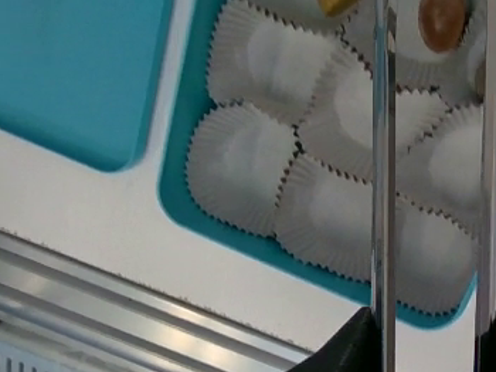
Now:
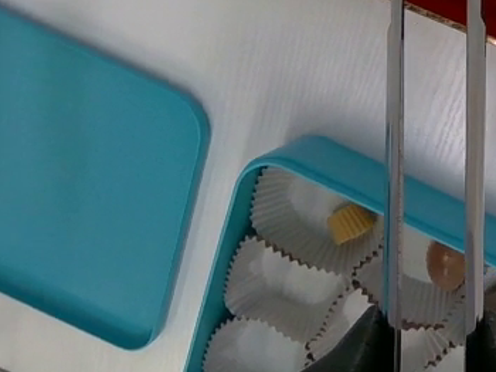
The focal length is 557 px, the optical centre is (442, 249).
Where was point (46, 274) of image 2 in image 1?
[22, 95]
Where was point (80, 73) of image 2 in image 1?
out of view
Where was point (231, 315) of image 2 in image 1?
[215, 105]
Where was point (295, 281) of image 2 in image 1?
[282, 69]
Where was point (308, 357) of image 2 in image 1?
[296, 145]
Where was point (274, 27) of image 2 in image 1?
out of view
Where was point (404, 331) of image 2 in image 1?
[398, 96]
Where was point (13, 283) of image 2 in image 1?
out of view
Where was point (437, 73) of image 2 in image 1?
out of view
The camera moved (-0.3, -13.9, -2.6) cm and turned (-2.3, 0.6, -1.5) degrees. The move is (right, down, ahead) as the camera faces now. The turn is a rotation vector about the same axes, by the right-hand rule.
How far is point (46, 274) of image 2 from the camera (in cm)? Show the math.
Match in image 1: (22, 95)
Lens distortion: too large to triangulate
Depth by eye: about 37.8 cm
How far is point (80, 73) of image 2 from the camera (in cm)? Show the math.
Match in image 1: out of view, so can't triangulate
Depth by eye: about 31.9 cm
